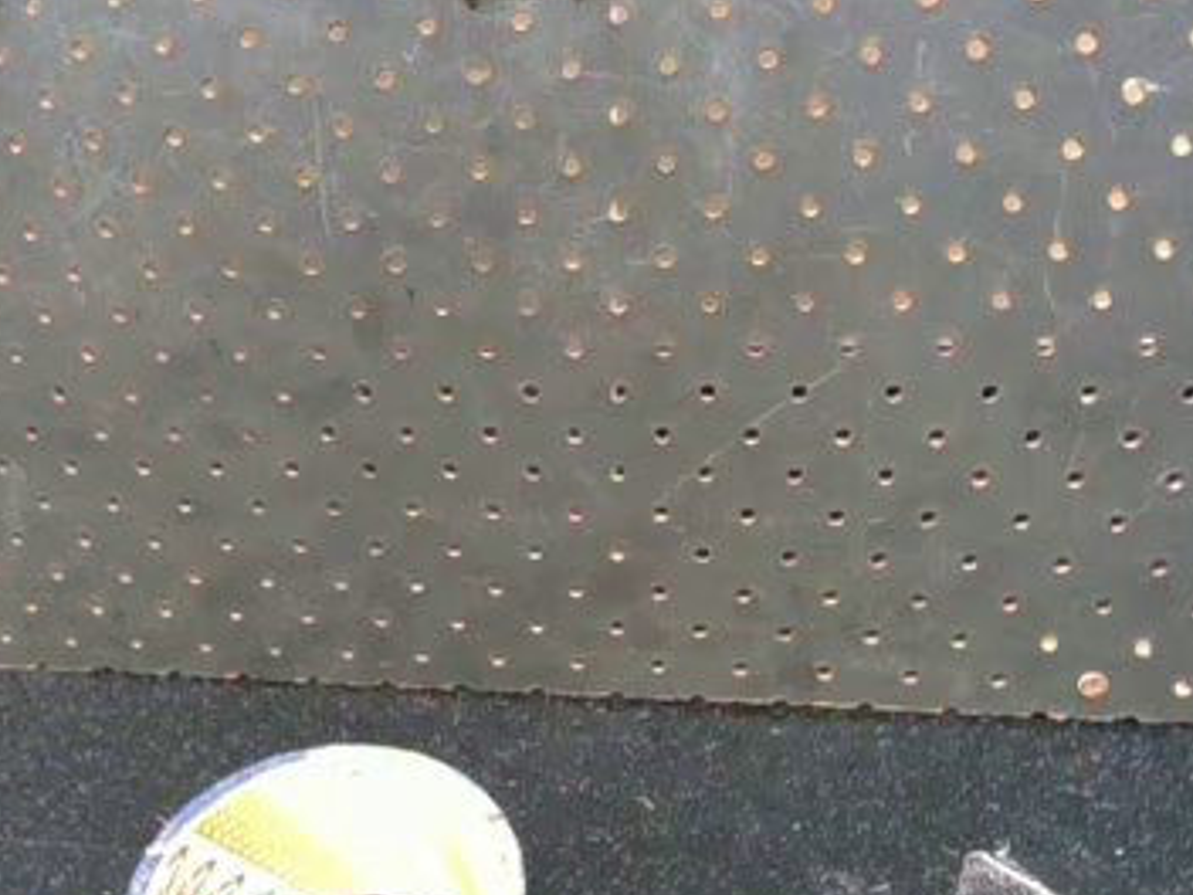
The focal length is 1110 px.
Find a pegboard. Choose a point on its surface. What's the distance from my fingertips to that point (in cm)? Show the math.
Where the fingertips would meet: at (458, 874), depth ≈ 9.9 cm
Pegboard: at (848, 316), depth ≈ 31.1 cm
Forward = object depth − fingertip depth = 31.1 − 9.9 = 21.2 cm
Right of the fingertips ≈ 11.0 cm
Down from the fingertips ≈ -9.1 cm
Distance = √(forward² + right² + down²) = √(21.2² + 11.0² + (-9.1)²) = 25.6 cm
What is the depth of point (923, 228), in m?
0.300
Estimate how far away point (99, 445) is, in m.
0.367
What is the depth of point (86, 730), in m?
0.374
